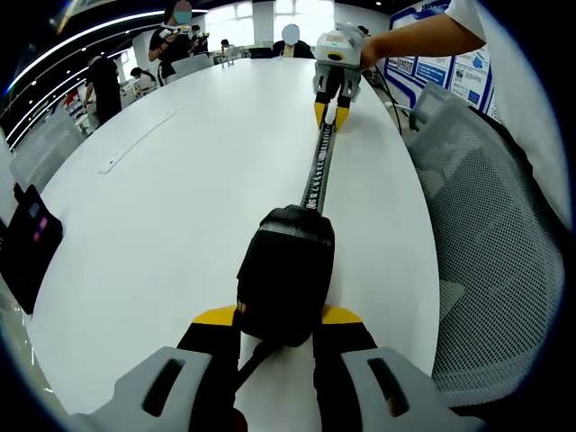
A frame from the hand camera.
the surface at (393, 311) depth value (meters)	0.14
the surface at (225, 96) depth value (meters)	0.47
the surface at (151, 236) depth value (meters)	0.18
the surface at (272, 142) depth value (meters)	0.29
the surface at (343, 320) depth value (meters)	0.09
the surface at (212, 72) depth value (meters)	0.84
